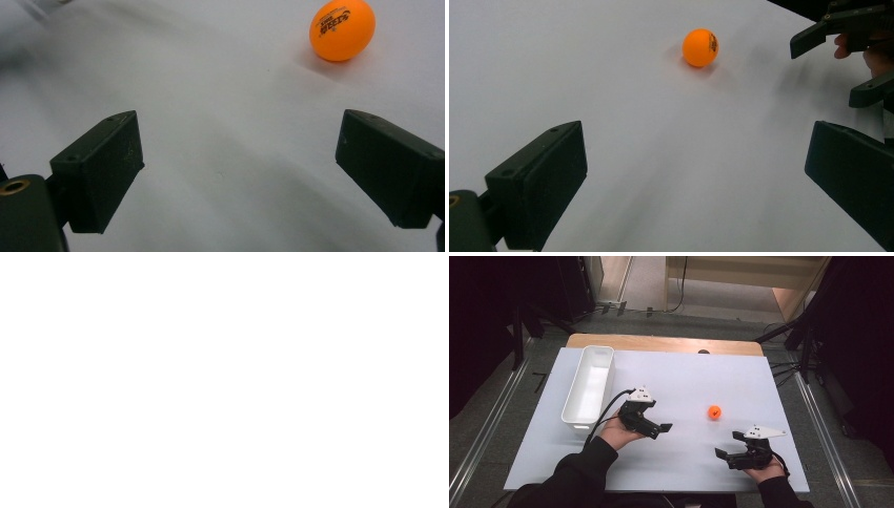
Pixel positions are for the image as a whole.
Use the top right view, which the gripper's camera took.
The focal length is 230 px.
* **width of the ball at <701, 47>:** 3.8 centimeters
* **sensor-to-ball at <701, 47> distance:** 23.7 centimeters
